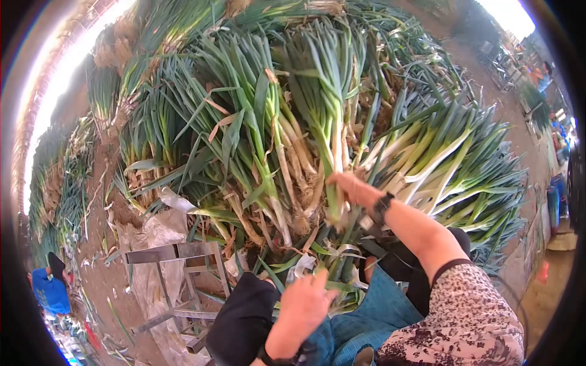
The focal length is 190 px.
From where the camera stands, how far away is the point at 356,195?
16.94 inches

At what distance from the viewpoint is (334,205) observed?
46.8 cm

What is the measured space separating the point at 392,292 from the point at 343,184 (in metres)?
0.32

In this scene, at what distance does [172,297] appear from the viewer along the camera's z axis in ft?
1.99

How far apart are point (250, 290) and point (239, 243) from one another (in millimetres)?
247

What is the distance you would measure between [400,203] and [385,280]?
26.0cm

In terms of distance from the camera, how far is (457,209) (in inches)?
23.44

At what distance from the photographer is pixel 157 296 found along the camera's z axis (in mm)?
666

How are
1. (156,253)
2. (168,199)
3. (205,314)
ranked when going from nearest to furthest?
(205,314), (156,253), (168,199)

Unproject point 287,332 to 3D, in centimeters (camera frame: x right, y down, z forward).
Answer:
(-1.4, 22.5, 22.7)

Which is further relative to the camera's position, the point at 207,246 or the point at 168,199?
the point at 168,199

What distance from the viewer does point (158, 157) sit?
67.6 centimetres

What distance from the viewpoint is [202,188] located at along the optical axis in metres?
0.78

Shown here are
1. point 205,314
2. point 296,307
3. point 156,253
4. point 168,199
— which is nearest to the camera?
point 296,307

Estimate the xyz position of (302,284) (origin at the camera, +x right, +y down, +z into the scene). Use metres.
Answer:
(0.009, 0.168, 0.296)

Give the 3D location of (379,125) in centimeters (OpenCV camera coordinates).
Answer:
(40.2, -30.5, 81.2)

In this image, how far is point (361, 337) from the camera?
0.31m

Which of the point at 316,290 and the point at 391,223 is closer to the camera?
the point at 316,290

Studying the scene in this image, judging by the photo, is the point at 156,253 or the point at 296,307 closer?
the point at 296,307

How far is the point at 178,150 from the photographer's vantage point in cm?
77.7

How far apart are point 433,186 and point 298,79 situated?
0.69 m

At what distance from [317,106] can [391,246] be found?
59.2cm

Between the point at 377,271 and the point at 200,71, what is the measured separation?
1.06 m
